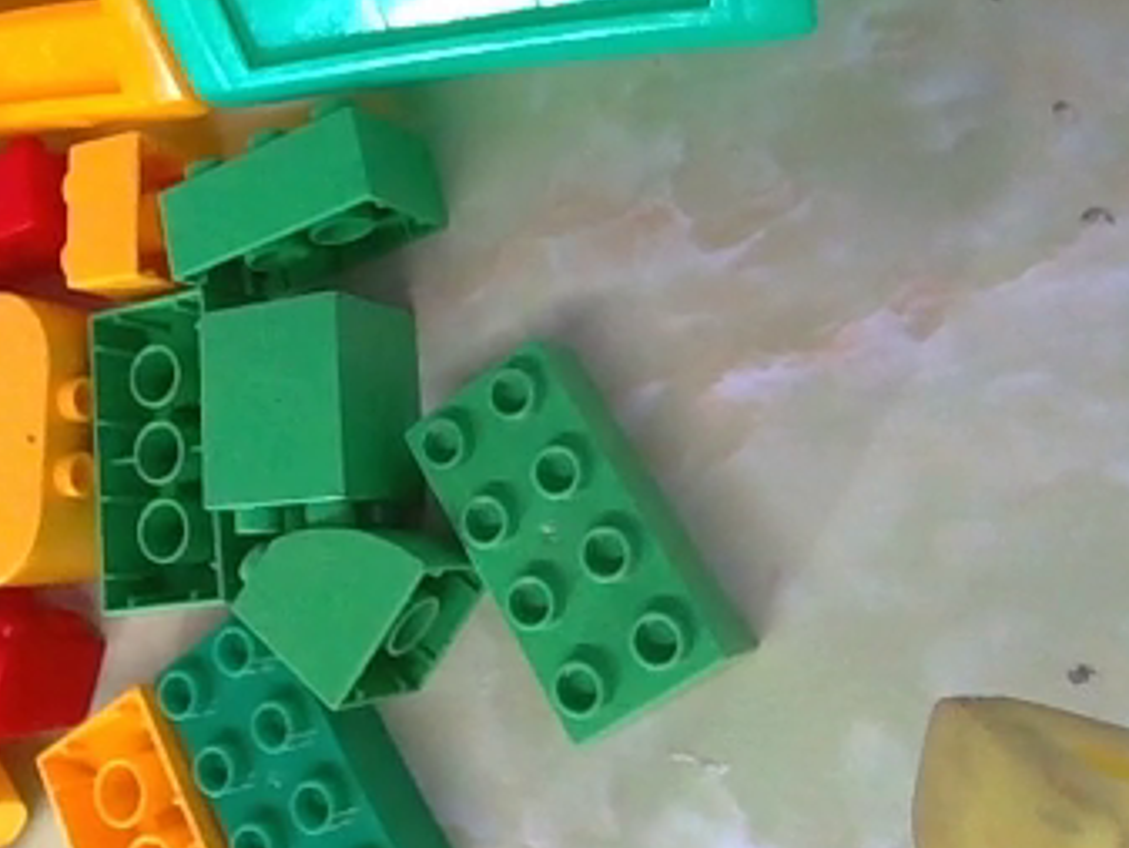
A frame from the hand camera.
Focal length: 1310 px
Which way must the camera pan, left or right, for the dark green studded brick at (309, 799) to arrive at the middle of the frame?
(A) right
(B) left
(B)
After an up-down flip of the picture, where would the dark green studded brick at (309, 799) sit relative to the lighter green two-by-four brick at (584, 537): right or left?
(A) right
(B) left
(B)
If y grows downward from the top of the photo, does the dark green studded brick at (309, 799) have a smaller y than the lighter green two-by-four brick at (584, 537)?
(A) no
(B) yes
(A)
